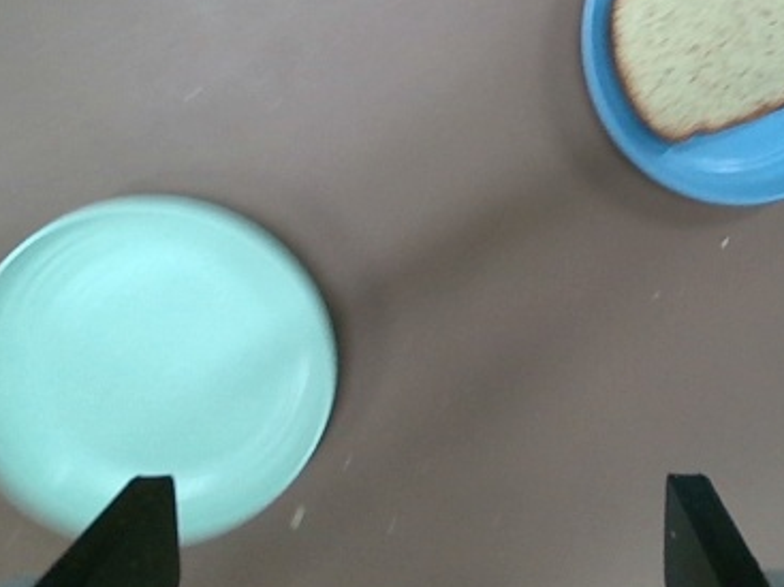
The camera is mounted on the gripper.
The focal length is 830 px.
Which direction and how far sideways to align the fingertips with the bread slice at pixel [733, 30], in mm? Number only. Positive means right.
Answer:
155
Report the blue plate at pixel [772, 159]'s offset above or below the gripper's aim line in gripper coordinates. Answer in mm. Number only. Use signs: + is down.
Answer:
-45
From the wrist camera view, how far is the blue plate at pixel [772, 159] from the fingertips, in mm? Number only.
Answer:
389
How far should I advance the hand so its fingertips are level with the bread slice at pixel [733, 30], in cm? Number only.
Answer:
31.5
